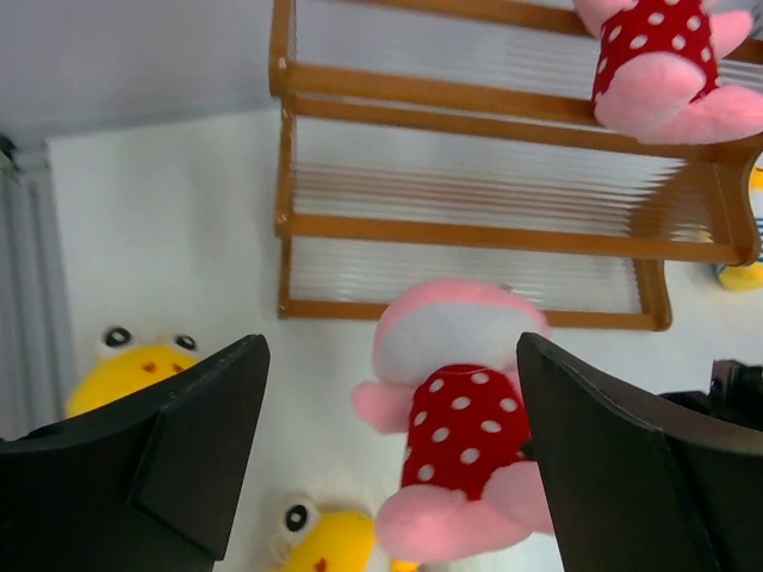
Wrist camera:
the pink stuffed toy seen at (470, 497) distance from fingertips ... 0.101 metres.
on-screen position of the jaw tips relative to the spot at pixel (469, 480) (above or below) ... Above.
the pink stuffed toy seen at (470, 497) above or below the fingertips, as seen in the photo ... Below.
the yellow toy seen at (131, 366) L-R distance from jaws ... 0.233 metres to the left.
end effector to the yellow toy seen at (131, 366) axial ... 0.130 metres.
